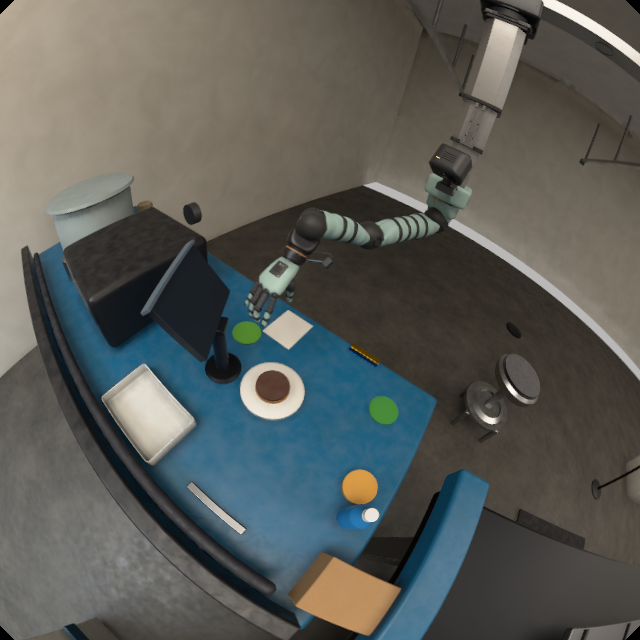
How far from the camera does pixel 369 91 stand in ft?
11.351

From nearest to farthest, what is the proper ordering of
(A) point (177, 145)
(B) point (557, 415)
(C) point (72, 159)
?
(C) point (72, 159) → (A) point (177, 145) → (B) point (557, 415)

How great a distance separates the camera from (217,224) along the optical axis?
111.41 inches

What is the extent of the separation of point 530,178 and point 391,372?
6.114 m

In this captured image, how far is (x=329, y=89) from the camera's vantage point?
9.091ft

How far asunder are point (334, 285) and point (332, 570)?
2.469 meters

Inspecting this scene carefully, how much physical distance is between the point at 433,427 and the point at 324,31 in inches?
175.65

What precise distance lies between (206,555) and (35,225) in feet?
7.457

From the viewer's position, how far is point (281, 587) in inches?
16.90

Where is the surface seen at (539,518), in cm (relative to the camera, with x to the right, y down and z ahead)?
(181.2, 163.9, 121.7)

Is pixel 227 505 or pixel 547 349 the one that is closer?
pixel 227 505

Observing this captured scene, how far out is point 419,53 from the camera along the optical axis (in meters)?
3.526

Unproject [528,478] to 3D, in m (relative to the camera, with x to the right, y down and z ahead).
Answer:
(1.800, 1.368, 1.512)

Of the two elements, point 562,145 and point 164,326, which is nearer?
point 164,326

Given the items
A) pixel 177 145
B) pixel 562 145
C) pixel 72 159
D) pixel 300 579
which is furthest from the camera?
pixel 562 145

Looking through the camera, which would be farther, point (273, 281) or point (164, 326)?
point (273, 281)

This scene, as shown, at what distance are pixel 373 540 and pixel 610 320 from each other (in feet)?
25.713

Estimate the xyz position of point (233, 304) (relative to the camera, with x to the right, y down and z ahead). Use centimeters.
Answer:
(-36.0, -6.5, 107.1)

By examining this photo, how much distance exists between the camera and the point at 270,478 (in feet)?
2.120

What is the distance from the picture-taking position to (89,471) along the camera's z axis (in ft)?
3.353

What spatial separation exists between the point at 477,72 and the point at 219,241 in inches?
115.10

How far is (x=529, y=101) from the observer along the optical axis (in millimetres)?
2923

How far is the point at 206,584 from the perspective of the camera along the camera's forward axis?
0.330 m
